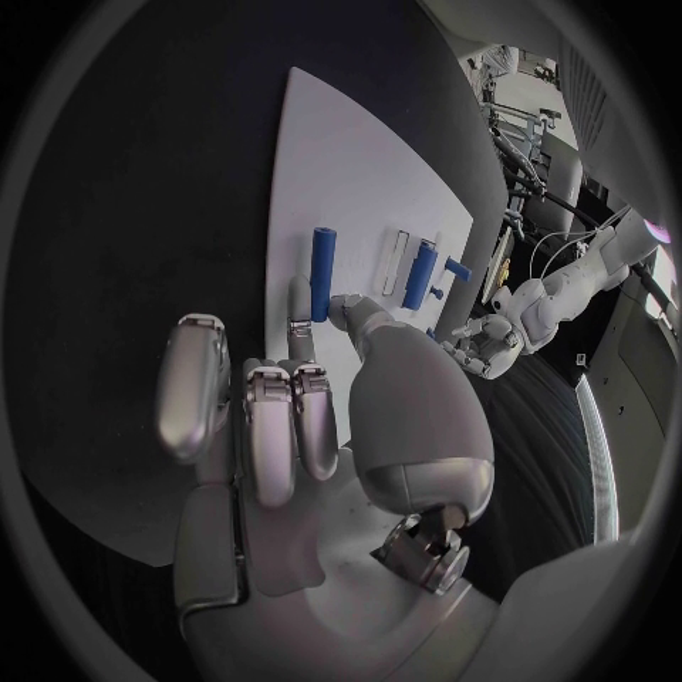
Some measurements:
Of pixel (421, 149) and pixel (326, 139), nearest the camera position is pixel (326, 139).
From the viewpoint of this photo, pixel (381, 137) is 115 mm away.
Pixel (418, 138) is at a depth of 136 mm.
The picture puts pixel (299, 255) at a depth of 125 mm.
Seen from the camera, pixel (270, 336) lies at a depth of 139 mm.
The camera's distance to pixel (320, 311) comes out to 135 mm.
